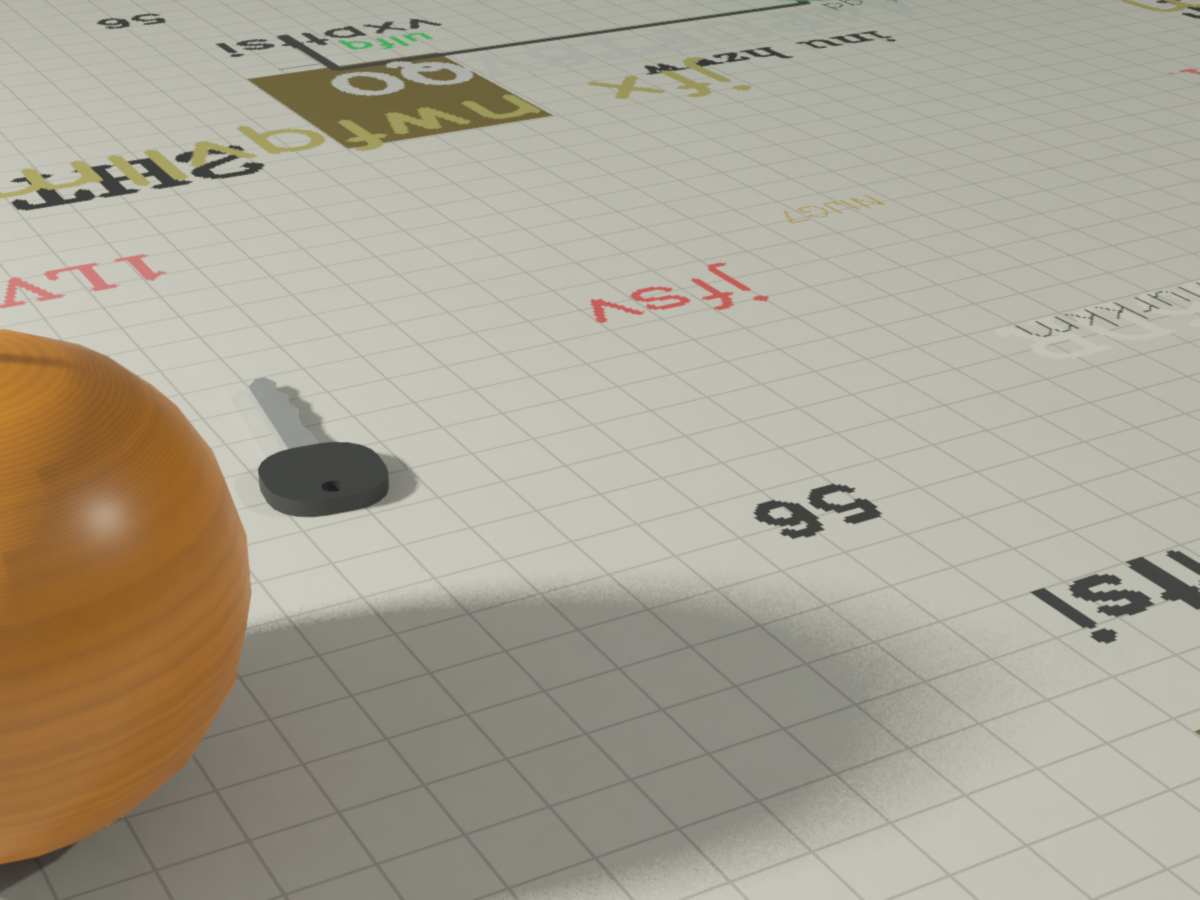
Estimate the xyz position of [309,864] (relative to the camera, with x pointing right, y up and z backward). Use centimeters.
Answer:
(-3.6, -5.1, -24.6)

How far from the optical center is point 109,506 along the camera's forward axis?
22.2cm

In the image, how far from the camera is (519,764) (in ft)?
0.870

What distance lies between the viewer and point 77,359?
0.238 metres

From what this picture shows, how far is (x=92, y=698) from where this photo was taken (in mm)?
220

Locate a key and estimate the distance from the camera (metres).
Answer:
[313, 464], 0.337 metres

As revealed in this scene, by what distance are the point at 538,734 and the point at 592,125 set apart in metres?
0.277

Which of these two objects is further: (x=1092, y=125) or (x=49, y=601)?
(x=1092, y=125)

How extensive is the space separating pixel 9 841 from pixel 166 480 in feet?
0.146

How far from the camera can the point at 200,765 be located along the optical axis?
26.5cm

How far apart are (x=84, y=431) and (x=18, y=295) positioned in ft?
0.656

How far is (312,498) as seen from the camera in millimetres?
326

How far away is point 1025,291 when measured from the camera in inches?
16.41

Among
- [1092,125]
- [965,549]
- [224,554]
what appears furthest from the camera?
[1092,125]

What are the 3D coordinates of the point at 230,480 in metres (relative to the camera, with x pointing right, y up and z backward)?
(-0.063, -0.005, -0.339)

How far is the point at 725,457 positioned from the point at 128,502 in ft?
0.473

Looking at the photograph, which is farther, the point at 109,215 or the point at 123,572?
the point at 109,215

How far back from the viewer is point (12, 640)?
21.4 cm
